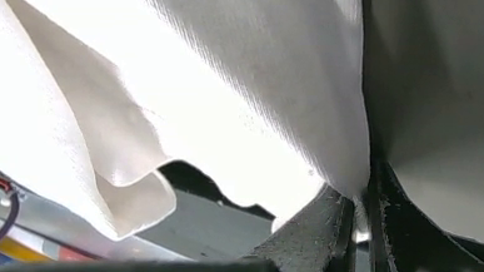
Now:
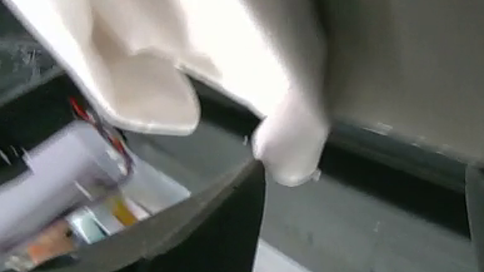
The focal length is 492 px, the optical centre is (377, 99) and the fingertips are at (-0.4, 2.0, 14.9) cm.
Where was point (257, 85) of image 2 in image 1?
[272, 198]
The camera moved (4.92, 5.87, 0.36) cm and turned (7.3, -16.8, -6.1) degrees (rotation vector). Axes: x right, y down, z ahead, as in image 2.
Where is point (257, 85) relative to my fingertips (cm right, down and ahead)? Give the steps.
In image 1: (272, 198)
Lens distortion: small
Corrected for the turn = (272, 198) rotated by (-7.3, 16.8, 6.1) degrees = (403, 258)
Shift in y = 258 - 85 = 173 px
Pixels from centre = 258 - 99 = 159 px
Depth = (focal length * move down - pixels from centre * move ahead) / shift = (492 * 5.87 - 159 * 0.36) / 173 = (2888.04 - 57.24) / 173 = 2830.8 / 173 = 16.4 cm
Right of the camera = (x - centre x) * depth / focal length = (257 - 377) * 16.4 / 492 = -4.0 cm
Down from the camera = (y - centre y) * depth / focal length = (85 - 99) * 16.4 / 492 = -0.5 cm
Offset = (right, down, depth) - fingertips = (-4.0, -0.5, 16.4) - (-0.4, 2.0, 14.9) = (-3.6, -2.5, 1.5) cm
Between the fingers? no
